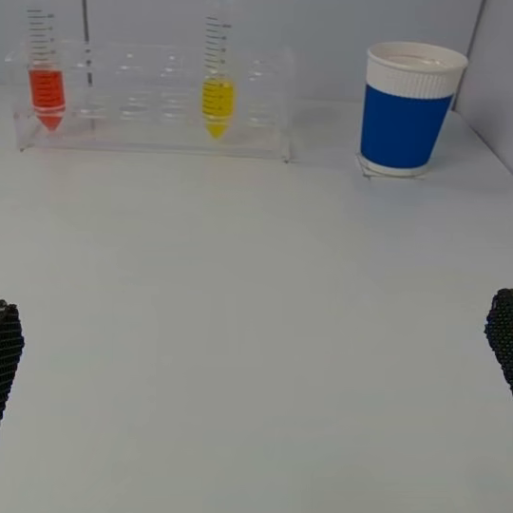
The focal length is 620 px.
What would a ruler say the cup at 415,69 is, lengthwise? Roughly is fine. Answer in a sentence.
My estimate is 108 mm.
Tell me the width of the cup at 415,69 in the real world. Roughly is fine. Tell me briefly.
Approximately 63 mm.
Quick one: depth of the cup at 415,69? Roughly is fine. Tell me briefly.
About 455 mm.
